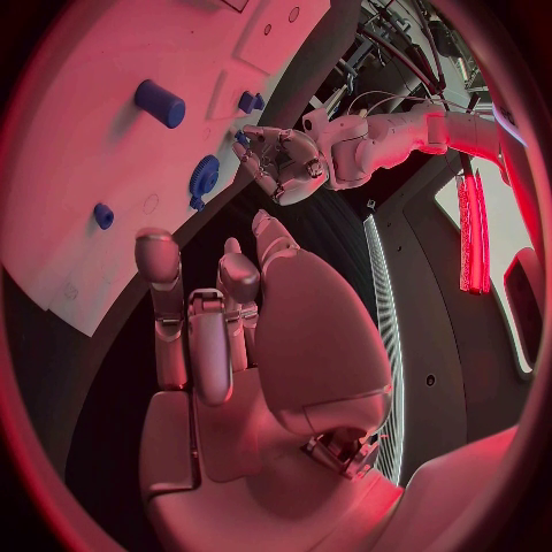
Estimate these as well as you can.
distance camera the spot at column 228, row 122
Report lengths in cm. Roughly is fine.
Roughly 18 cm.
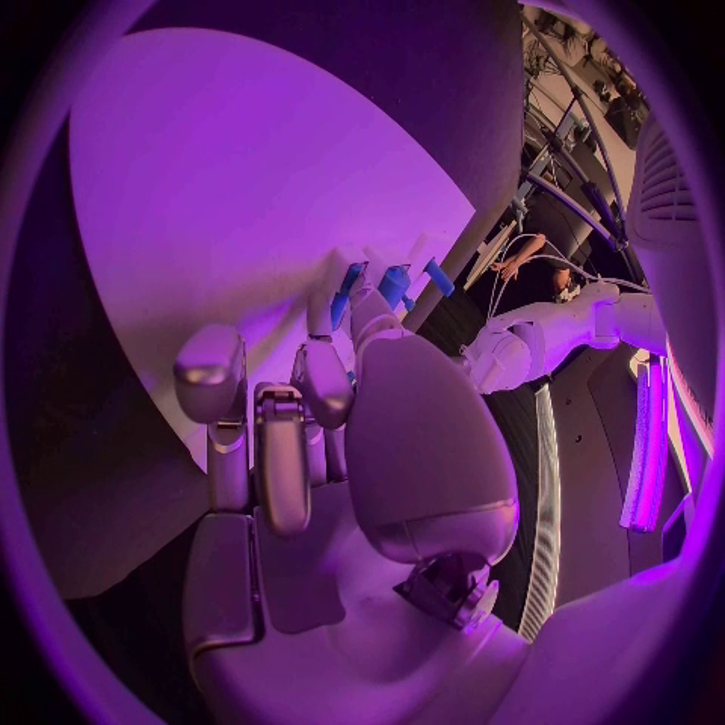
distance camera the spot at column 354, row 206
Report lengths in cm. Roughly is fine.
Roughly 10 cm.
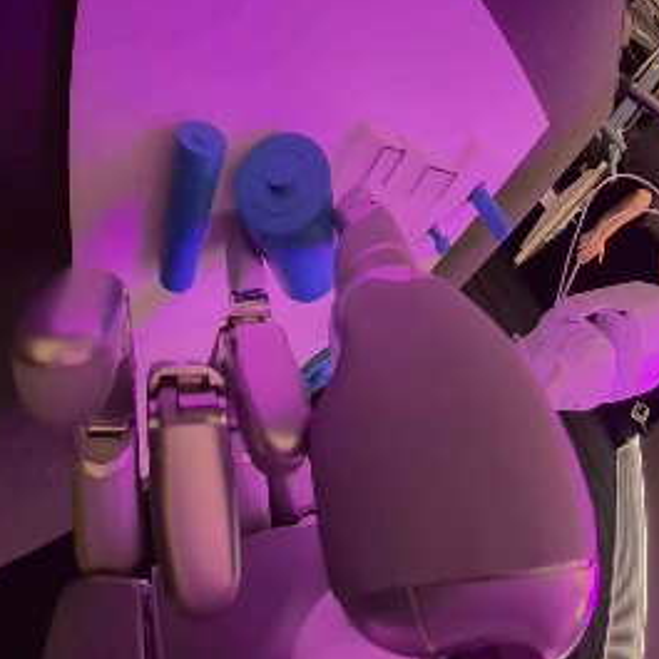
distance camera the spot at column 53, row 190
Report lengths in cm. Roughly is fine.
Roughly 7 cm.
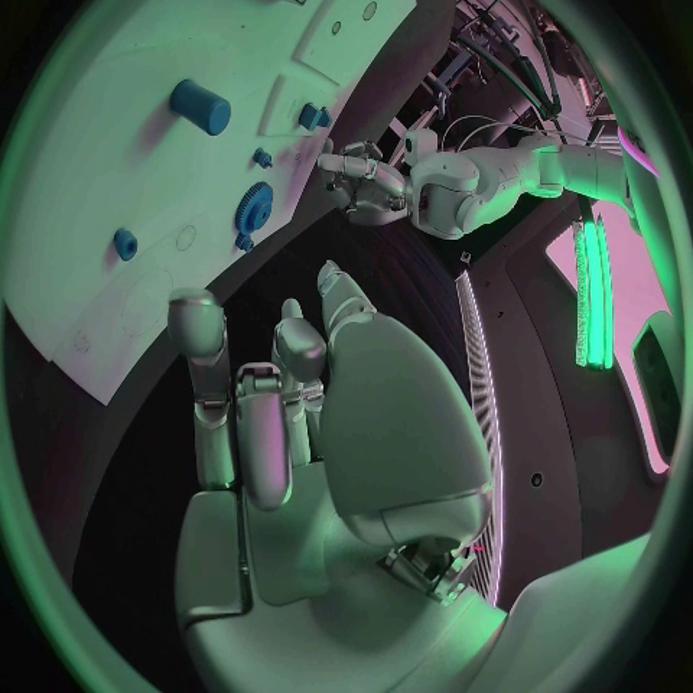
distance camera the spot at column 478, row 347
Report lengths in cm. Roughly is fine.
Roughly 203 cm.
